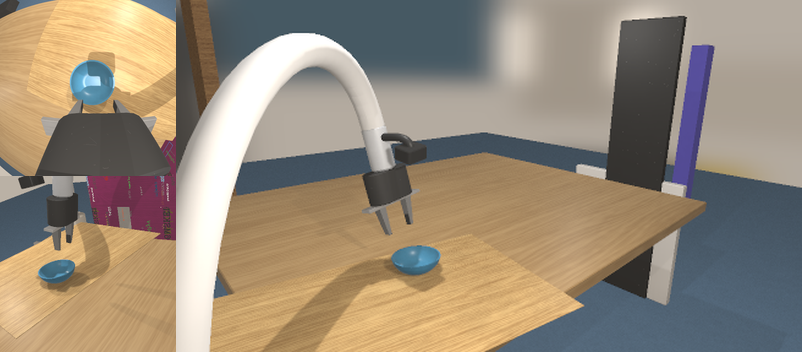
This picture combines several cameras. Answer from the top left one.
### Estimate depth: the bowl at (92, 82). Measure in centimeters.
Close to 21.4 centimeters.

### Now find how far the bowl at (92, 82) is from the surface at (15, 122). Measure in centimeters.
approx 33.0 centimeters

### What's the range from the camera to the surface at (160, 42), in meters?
I'd say 0.177 meters.

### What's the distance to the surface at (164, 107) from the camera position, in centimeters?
It's about 19.8 centimeters away.

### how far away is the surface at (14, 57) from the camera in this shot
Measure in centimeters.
Depth: 24.4 centimeters.

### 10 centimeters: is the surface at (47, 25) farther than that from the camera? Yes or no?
Yes

